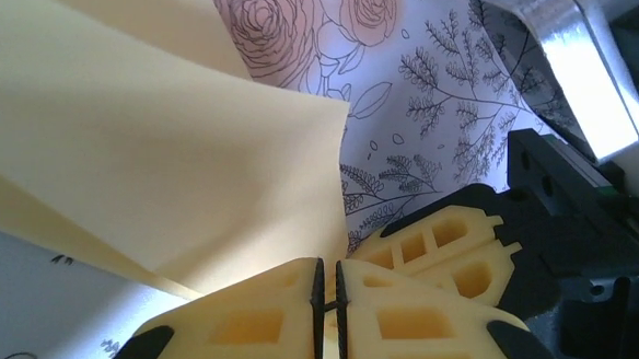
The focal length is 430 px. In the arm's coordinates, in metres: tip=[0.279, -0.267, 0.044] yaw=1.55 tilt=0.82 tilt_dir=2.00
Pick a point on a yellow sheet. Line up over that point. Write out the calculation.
Yellow sheet: pixel (149, 160)
Going straight down, the gripper lands at: (261, 244)
Gap right in the picture ≈ -0.028 m
Gap up in the picture ≈ 0.027 m
Picture right, in the arm's axes = (cos(yaw), sin(yaw)) = (cos(1.55), sin(1.55)) = (0.021, 1.000)
Picture up, in the arm's axes = (-sin(yaw), cos(yaw)) = (-1.000, 0.021)
Move = gap right × picture right + gap up × picture up = -0.028 × (0.021, 1.000) + 0.027 × (-1.000, 0.021) = (-0.028, -0.027) m
Target = tip + move = (0.279, -0.267) + (-0.028, -0.027) = (0.251, -0.294) m
Distance to move = √((-0.028)² + (-0.027)²) = 0.039 m
Lined up before moving (within 0.02 m)? 0.039 ≥ 0.02, so no
